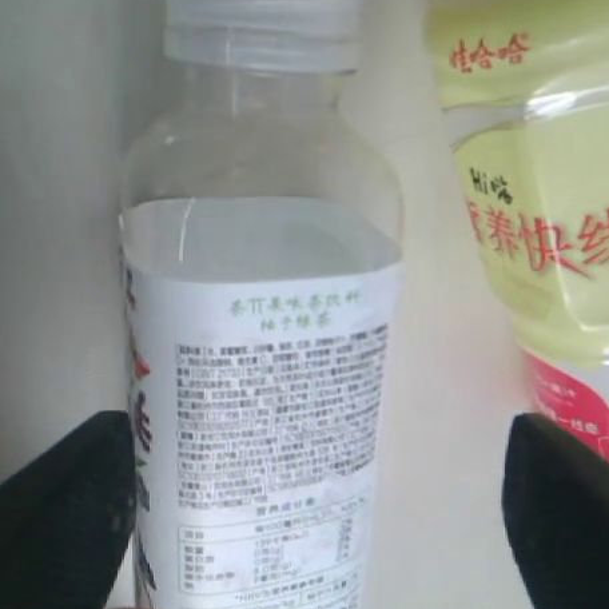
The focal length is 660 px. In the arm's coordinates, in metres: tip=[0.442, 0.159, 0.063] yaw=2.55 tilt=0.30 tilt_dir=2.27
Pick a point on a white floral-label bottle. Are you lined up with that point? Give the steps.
White floral-label bottle: pixel (261, 385)
Where the gripper would land: (287, 391)
Gap right in the picture ≈ -0.005 m
Gap up in the picture ≈ 0.002 m
Picture right, in the arm's axes = (cos(yaw), sin(yaw)) = (cos(2.55), sin(2.55)) = (-0.830, 0.558)
Picture up, in the arm's axes = (-sin(yaw), cos(yaw)) = (-0.558, -0.830)
Move = gap right × picture right + gap up × picture up = -0.005 × (-0.830, 0.558) + 0.002 × (-0.558, -0.830) = (0.003, -0.004) m
New position = tip + move = (0.442, 0.159) + (0.003, -0.004) = (0.445, 0.155) m
Length of the move = √(0.003² + (-0.004)²) = 0.005 m
Lined up (within 0.02 m)? 0.005 < 0.02, so yes
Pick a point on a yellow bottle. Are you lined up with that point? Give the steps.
Yellow bottle: pixel (588, 250)
Where the gripper would land: (287, 391)
Gap right in the picture ≈ 0.077 m
Gap up in the picture ≈ 0.020 m
Picture right, in the arm's axes = (cos(yaw), sin(yaw)) = (cos(2.55), sin(2.55)) = (-0.830, 0.558)
Picture up, in the arm's axes = (-sin(yaw), cos(yaw)) = (-0.558, -0.830)
Move = gap right × picture right + gap up × picture up = 0.077 × (-0.830, 0.558) + 0.020 × (-0.558, -0.830) = (-0.075, 0.026) m
New position = tip + move = (0.442, 0.159) + (-0.075, 0.026) = (0.367, 0.185) m
Length of the move = √((-0.075)² + 0.026²) = 0.079 m
Lined up (within 0.02 m)? 0.079 ≥ 0.02, so no
